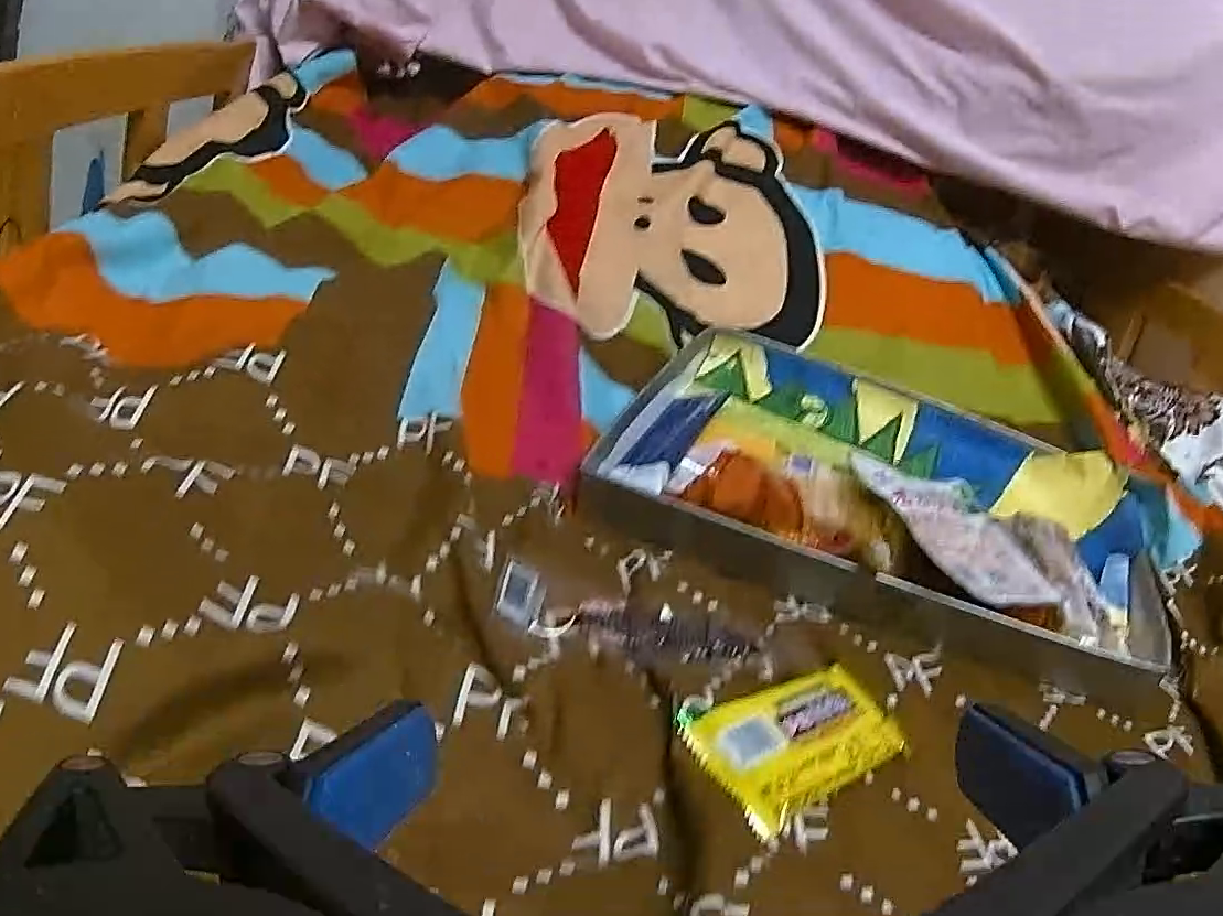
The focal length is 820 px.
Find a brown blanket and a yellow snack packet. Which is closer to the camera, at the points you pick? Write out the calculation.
Brown blanket: at (85, 519), depth ≈ 21.8 cm
Yellow snack packet: at (793, 745), depth ≈ 31.3 cm
Depths: 21.8 < 31.3
Closer to the camera: brown blanket
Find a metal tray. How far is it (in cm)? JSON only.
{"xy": [868, 596], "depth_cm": 42.8}
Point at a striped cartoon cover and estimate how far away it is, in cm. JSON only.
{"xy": [581, 222], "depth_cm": 64.6}
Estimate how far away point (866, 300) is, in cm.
74.0
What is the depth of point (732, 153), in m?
0.771
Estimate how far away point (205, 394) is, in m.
0.322
